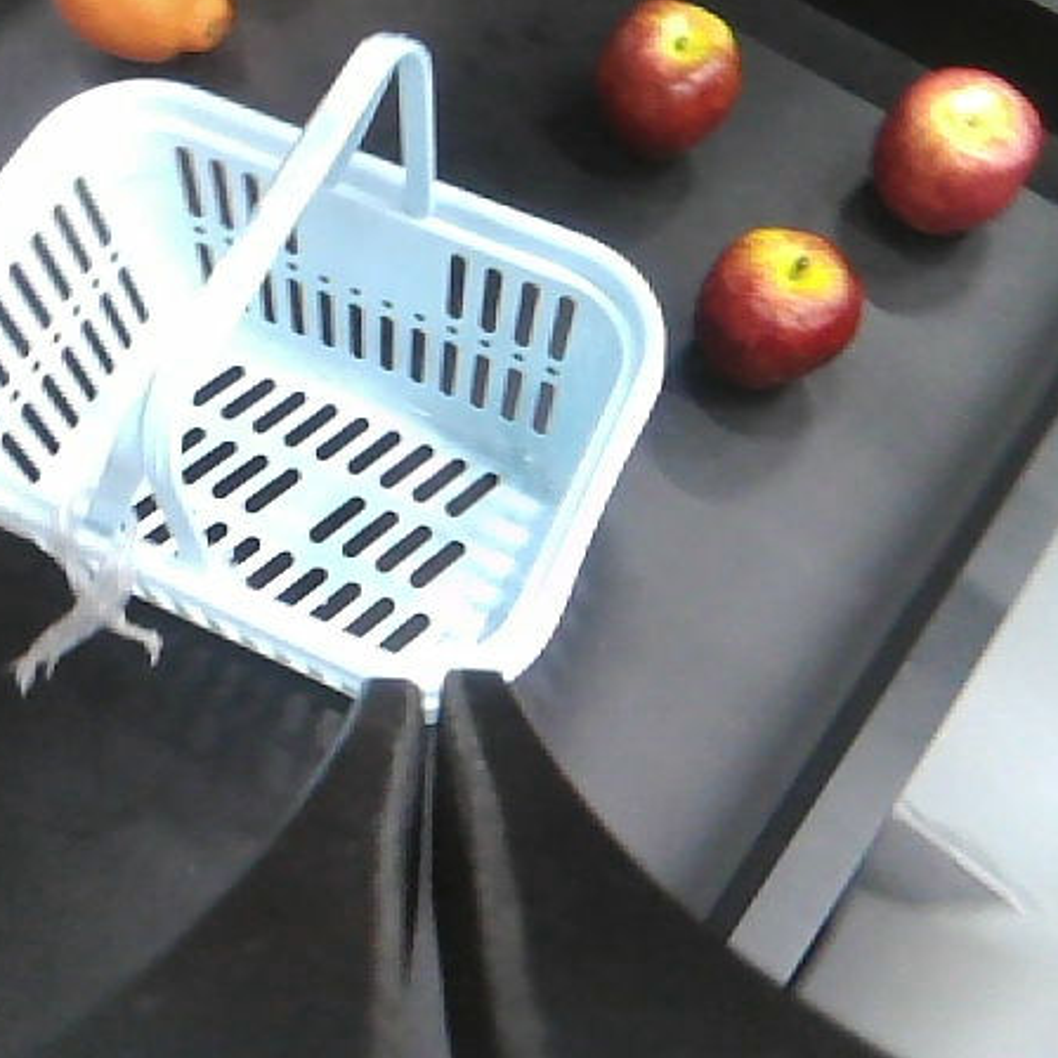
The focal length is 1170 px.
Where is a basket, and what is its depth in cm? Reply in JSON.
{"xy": [303, 393], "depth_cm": 59.5}
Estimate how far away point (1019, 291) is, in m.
0.63
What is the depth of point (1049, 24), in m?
0.64
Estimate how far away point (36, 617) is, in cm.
54.9
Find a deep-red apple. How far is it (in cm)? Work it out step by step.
Location: (671, 60)
Opposite edges: (615, 127), (723, 19)
Apparent size = sqrt((723 - 615)^2 + (127 - 19)^2) = 153 px
Physical size: about 7.7 cm
Depth = focal length * physical size / apparent size = 1170 * 7.7 / 153 = 58.9 cm
